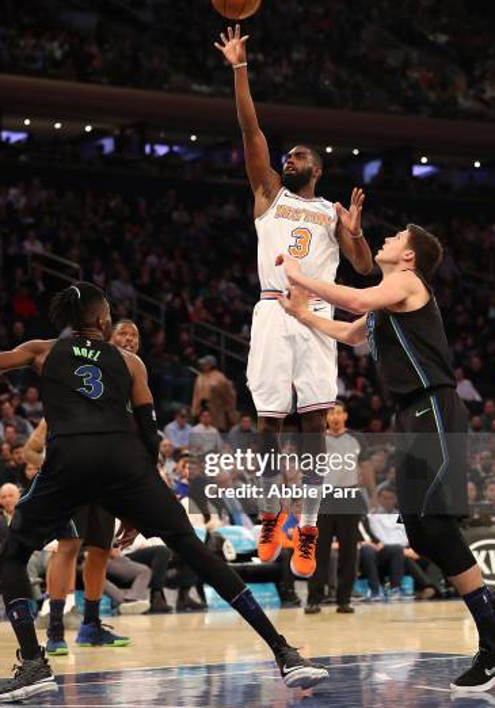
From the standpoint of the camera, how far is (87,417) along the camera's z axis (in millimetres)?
6547

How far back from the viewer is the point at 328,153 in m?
32.2

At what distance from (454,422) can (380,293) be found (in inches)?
31.6

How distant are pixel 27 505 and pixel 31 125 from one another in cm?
2373

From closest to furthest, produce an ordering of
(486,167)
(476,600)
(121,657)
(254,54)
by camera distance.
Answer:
(476,600), (121,657), (254,54), (486,167)

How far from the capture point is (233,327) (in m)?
23.1

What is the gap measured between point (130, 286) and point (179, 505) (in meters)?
15.8

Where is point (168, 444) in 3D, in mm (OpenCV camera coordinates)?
(-907, 1040, 14676)

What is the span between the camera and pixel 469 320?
26.4 metres

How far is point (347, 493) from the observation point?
13413mm

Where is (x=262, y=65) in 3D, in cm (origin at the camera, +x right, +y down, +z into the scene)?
(33, -635, 2796)

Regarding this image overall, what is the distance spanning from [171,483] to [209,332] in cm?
957

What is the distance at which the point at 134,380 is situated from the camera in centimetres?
686

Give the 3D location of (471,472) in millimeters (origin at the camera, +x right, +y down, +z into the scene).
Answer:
(2840, 1506, 16183)

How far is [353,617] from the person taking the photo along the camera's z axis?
12045mm

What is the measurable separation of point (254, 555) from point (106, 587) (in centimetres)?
209

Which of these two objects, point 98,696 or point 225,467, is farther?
point 225,467

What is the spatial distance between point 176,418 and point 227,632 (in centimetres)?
655

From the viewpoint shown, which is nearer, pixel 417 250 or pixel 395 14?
pixel 417 250

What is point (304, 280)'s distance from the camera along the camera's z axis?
21.1ft

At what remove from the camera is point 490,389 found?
2381 centimetres

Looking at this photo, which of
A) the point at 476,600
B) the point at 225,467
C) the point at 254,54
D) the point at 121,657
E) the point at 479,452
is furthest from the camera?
the point at 254,54

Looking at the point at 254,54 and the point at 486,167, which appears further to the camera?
the point at 486,167
